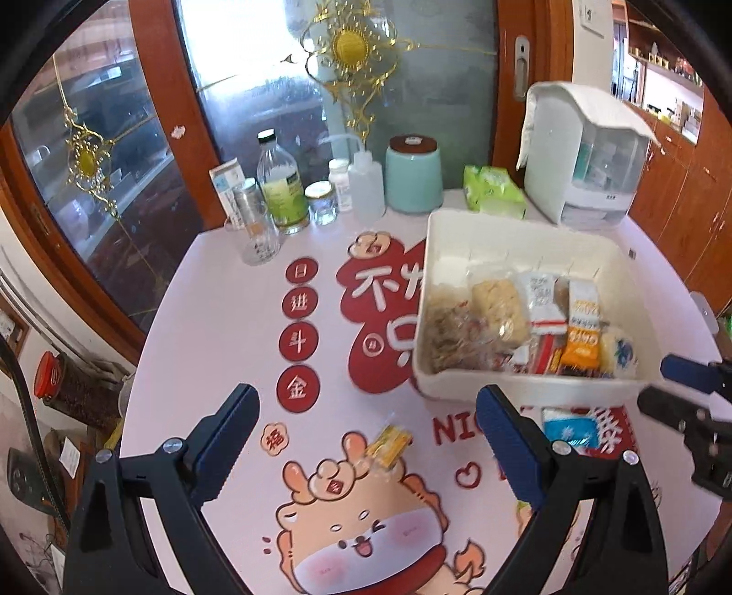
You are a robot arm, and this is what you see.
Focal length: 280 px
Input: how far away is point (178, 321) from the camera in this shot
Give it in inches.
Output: 16.4 inches.
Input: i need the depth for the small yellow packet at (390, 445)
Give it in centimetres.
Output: Around 25.6 centimetres.
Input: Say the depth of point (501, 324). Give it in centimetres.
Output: Maybe 29.3 centimetres.
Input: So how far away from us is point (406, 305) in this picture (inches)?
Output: 15.1 inches, roughly.
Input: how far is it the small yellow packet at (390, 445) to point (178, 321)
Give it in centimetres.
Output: About 40.4 centimetres.
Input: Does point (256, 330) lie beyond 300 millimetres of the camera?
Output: Yep.
